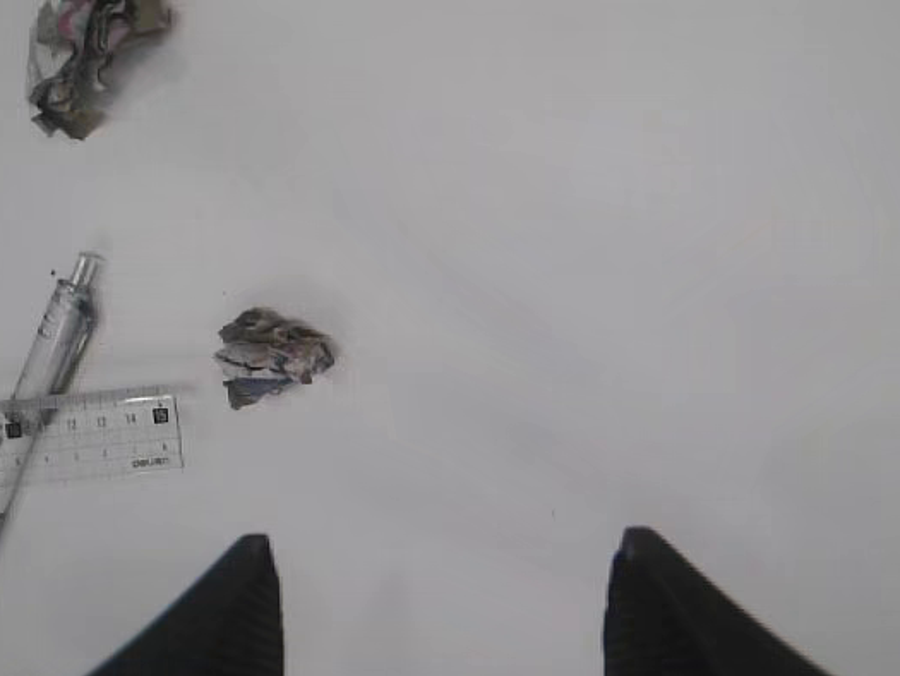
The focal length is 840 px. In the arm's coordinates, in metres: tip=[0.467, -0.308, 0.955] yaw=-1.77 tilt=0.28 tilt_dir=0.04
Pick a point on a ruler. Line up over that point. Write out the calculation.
Ruler: pixel (50, 431)
Spot straight below the gripper: (461, 375)
Gap right in the image ≈ -0.139 m
Gap up in the image ≈ -0.018 m
Image right, in the arm's axes = (cos(yaw), sin(yaw)) = (cos(-1.77), sin(-1.77)) = (-0.198, -0.980)
Image up, in the arm's axes = (-sin(yaw), cos(yaw)) = (0.980, -0.198)
Move = gap right * image right + gap up * image up = -0.139 * (-0.198, -0.980) + (-0.018) * (0.980, -0.198) = (0.010, 0.140) m
New position = tip + move = (0.467, -0.308) + (0.010, 0.140) = (0.477, -0.168) m
Distance to move = sqrt(0.010^2 + 0.140^2) = 0.140 m
Lined up before moving (within 0.02 m)? 0.140 >= 0.02, so no
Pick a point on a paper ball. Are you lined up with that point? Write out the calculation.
Paper ball: pixel (275, 352)
Spot straight below the gripper: (461, 375)
Gap right in the image ≈ -0.060 m
Gap up in the image ≈ 0.010 m
Image right, in the arm's axes = (cos(yaw), sin(yaw)) = (cos(-1.77), sin(-1.77)) = (-0.198, -0.980)
Image up, in the arm's axes = (-sin(yaw), cos(yaw)) = (0.980, -0.198)
Move = gap right * image right + gap up * image up = -0.060 * (-0.198, -0.980) + 0.010 * (0.980, -0.198) = (0.022, 0.057) m
New position = tip + move = (0.467, -0.308) + (0.022, 0.057) = (0.489, -0.251) m
Distance to move = sqrt(0.022^2 + 0.057^2) = 0.061 m
Lined up (within 0.02 m)? 0.061 >= 0.02, so no
